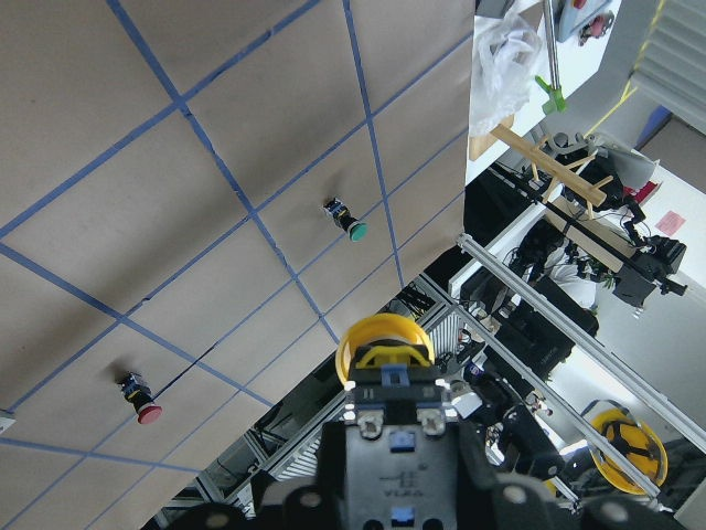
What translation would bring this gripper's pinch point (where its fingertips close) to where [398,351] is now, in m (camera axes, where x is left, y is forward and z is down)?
(-0.001, 0.007, -0.030)

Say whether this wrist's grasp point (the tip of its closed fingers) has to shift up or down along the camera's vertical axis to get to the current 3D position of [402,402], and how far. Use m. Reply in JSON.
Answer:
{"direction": "up", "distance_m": 0.020}

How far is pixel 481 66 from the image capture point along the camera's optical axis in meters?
1.020

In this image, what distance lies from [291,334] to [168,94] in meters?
0.693

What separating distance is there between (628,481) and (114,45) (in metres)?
2.077

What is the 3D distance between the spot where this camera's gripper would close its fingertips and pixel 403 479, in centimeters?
2.7

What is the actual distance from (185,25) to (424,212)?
0.776 meters

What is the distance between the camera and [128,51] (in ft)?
1.589

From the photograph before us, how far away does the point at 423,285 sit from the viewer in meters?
2.077

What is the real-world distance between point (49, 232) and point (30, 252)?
0.099 feet

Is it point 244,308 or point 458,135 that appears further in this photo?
point 458,135

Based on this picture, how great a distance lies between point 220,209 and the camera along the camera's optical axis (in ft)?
2.352

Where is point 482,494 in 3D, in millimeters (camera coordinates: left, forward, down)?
(-29, 116, 52)

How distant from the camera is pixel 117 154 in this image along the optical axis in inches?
21.65

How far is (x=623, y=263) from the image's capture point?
1.978 metres

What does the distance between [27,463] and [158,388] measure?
8.68 inches

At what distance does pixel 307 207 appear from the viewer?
85.6cm

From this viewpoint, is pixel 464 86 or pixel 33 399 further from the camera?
pixel 464 86

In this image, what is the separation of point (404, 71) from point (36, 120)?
518 millimetres

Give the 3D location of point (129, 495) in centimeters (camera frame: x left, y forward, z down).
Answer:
(50.2, 113.2, 50.6)

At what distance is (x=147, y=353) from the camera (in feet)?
2.708

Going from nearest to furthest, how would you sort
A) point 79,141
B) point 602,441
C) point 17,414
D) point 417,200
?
point 79,141
point 17,414
point 417,200
point 602,441

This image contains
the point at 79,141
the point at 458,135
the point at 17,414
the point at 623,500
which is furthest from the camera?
the point at 458,135

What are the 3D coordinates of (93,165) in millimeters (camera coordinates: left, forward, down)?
(277, 539, -107)

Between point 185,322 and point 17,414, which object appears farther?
point 185,322

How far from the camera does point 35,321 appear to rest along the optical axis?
626 mm

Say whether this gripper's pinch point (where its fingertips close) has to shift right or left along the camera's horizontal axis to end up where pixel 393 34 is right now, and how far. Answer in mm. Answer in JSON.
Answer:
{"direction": "right", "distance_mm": 40}
